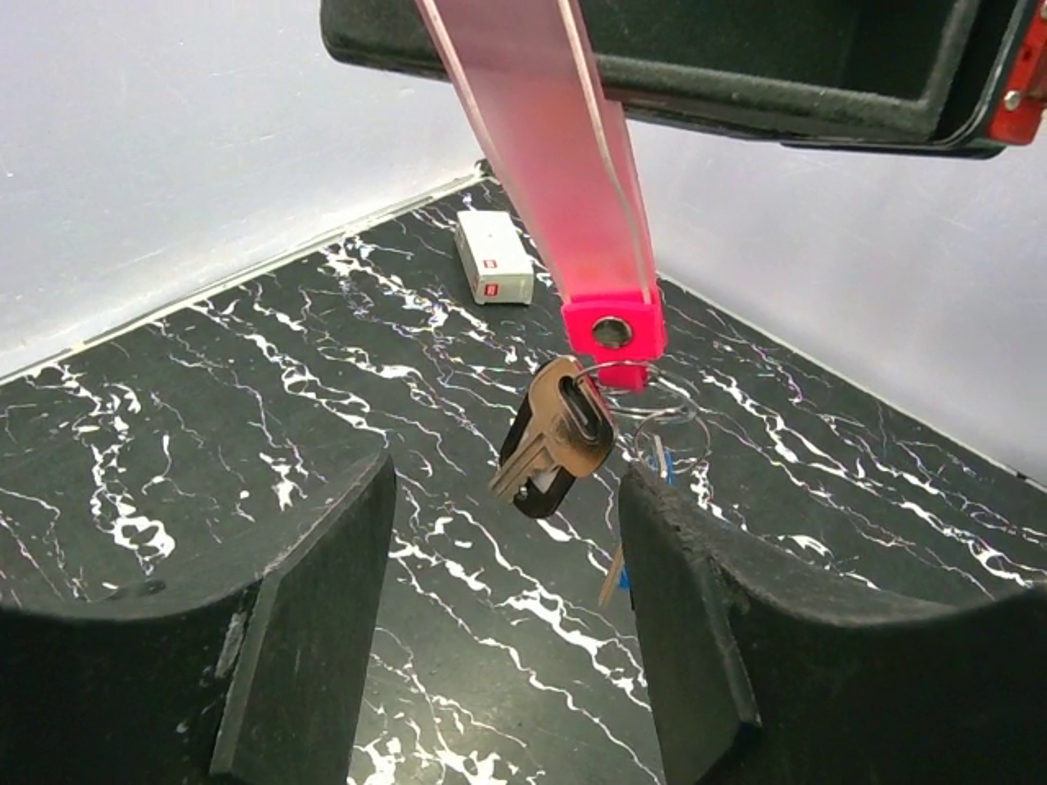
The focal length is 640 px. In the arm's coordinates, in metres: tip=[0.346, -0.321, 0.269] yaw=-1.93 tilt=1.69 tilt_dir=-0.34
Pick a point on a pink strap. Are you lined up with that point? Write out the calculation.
Pink strap: at (517, 56)
Going straight down, the gripper lands at: (503, 478)
Offset right in the picture ≈ -0.012 m, after correcting for the viewing angle (in raw pixels, the point is right of the landing spot)
Offset up in the picture ≈ -0.007 m, after correcting for the viewing angle (in raw pixels, the point is above the landing spot)
Picture right, in the arm's axes = (cos(yaw), sin(yaw)) = (cos(-1.93), sin(-1.93)) = (-0.352, -0.936)
Picture up, in the arm's axes = (-sin(yaw), cos(yaw)) = (0.936, -0.352)
Move = offset right × picture right + offset up × picture up = -0.012 × (-0.352, -0.936) + (-0.007) × (0.936, -0.352) = (-0.002, 0.014) m
New position = tip + move = (0.346, -0.321) + (-0.002, 0.014) = (0.344, -0.307) m
Distance to move = √((-0.002)² + 0.014²) = 0.014 m
Lined up (within 0.02 m)? 0.014 < 0.02, so yes
